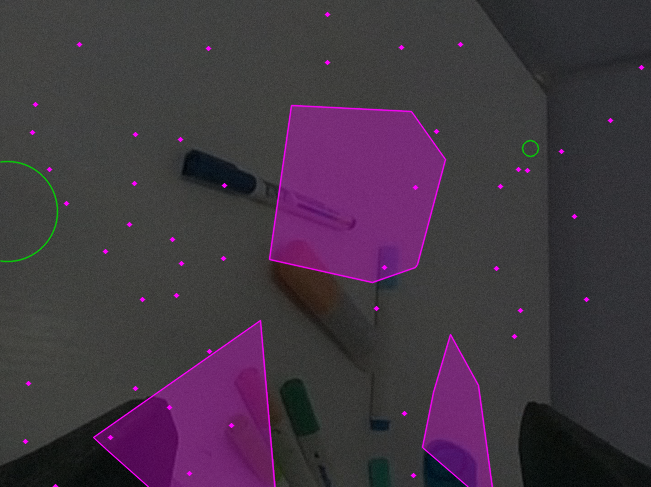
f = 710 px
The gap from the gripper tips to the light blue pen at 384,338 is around 32cm.
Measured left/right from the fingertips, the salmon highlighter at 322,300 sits 2cm to the left.
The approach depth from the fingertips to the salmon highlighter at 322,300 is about 17cm.
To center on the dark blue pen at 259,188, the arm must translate left.
